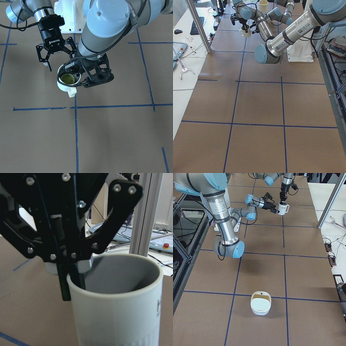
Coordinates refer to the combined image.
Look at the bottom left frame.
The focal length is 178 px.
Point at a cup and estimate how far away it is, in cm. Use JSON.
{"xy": [120, 315], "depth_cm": 14.3}
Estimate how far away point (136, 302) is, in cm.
14.1
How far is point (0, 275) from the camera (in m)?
0.60
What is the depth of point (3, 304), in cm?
49.4
